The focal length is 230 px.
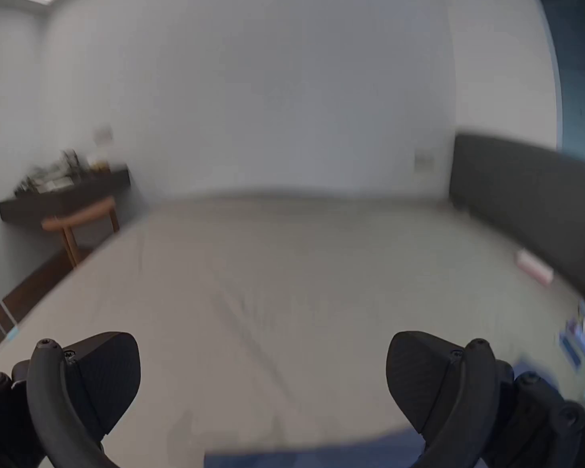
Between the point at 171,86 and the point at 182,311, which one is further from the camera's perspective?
the point at 171,86

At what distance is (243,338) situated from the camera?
1.473 ft

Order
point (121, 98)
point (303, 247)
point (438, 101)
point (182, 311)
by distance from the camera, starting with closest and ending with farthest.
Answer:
1. point (182, 311)
2. point (303, 247)
3. point (121, 98)
4. point (438, 101)

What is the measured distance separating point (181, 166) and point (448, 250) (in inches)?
58.65

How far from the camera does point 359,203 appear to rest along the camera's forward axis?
4.281 feet

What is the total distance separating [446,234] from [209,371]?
1.100 meters

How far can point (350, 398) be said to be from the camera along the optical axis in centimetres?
33.1

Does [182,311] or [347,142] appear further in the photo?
[347,142]

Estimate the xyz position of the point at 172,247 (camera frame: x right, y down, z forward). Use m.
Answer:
(-0.451, 0.055, 0.775)

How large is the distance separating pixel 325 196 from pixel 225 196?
0.627 meters

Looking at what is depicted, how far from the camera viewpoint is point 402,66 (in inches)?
42.51

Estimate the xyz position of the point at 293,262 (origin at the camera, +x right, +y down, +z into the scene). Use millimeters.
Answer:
(3, 93, 729)

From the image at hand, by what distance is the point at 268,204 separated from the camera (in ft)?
4.087

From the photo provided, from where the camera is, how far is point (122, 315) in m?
0.444

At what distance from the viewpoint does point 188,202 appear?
1.270 m

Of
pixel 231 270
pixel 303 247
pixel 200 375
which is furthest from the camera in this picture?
pixel 303 247

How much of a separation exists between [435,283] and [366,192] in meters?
0.897

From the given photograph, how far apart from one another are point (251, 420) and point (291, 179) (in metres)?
1.242

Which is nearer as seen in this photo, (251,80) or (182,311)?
(182,311)

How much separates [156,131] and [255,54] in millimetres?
764

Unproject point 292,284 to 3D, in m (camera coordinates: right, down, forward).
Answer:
(0.001, 0.142, 0.628)

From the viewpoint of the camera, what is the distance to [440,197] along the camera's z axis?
1.469m

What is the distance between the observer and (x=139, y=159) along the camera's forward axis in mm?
1193
